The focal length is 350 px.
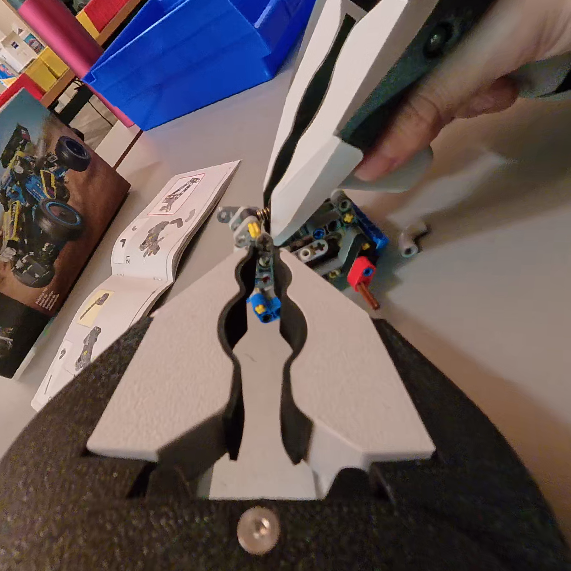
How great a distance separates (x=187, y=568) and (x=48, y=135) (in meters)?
0.436

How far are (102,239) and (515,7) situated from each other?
0.409 m

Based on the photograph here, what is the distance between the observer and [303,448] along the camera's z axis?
72mm

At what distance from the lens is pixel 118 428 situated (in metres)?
0.065

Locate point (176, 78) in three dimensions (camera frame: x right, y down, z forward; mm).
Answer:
(-138, -255, 426)

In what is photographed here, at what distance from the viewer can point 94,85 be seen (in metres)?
0.479

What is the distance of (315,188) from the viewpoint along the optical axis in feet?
0.468

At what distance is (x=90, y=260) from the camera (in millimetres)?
387

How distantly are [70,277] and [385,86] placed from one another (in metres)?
0.373

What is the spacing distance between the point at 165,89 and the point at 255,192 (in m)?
0.274

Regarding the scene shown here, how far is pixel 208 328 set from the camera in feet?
0.299

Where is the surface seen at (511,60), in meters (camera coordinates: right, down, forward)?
(0.069, -0.070, 0.115)

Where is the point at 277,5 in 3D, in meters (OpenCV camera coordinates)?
(-0.011, -0.287, 0.362)

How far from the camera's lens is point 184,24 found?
355 mm

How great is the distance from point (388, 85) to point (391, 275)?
0.093 meters

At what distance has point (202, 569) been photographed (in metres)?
0.045

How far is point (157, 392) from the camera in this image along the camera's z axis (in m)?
0.073
